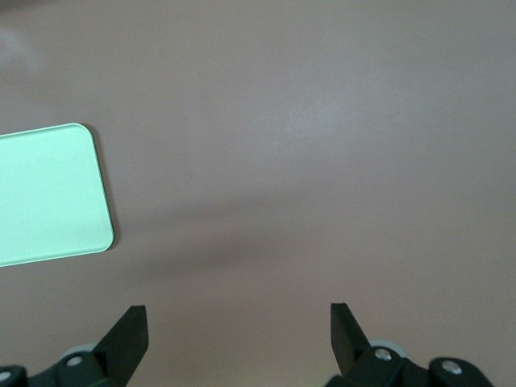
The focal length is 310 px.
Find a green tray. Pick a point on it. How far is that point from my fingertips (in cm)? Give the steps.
Where the fingertips would meet: pixel (239, 308), depth ≈ 16.4 cm
Green tray: pixel (54, 213), depth ≈ 64.2 cm
Ahead = object depth − fingertip depth = 64.2 − 16.4 = 47.8 cm
Right of the fingertips ≈ -41.6 cm
Down from the fingertips ≈ -2.2 cm
Distance = √(ahead² + right² + down²) = √(47.8² + (-41.6)² + (-2.2)²) = 63.4 cm
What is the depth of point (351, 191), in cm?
62.1
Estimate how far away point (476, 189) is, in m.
0.61
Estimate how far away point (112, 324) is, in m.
0.67
